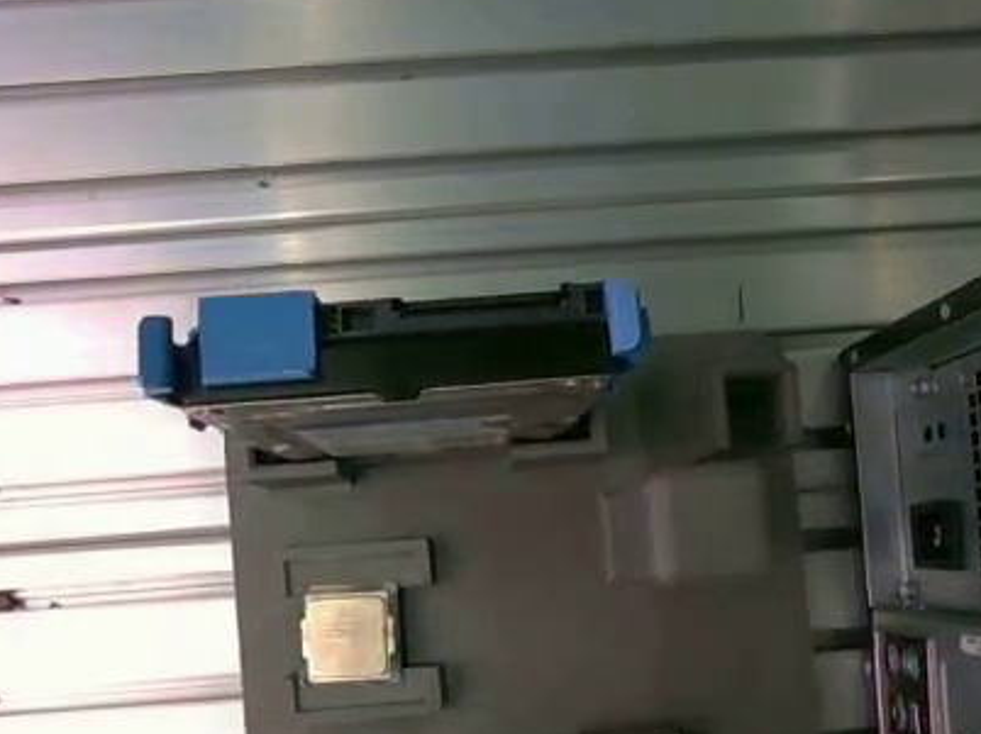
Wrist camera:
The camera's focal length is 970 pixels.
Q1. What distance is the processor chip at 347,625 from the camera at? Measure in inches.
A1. Depth: 14.0 in.

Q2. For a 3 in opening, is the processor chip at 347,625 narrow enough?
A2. yes

